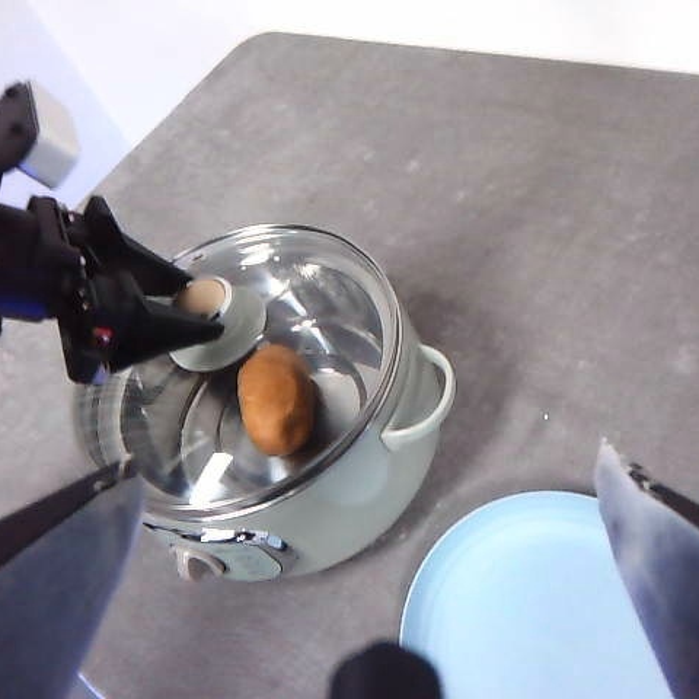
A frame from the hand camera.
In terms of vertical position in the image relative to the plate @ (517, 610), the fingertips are further up.
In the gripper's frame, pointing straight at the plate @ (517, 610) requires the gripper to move down.
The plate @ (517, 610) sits 36 cm from the gripper's fingertips.
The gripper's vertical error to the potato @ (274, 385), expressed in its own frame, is 13 cm down.
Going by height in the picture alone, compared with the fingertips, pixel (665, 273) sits higher.
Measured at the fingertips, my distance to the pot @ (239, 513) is 29 cm.
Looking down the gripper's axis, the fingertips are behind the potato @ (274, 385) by 32 cm.
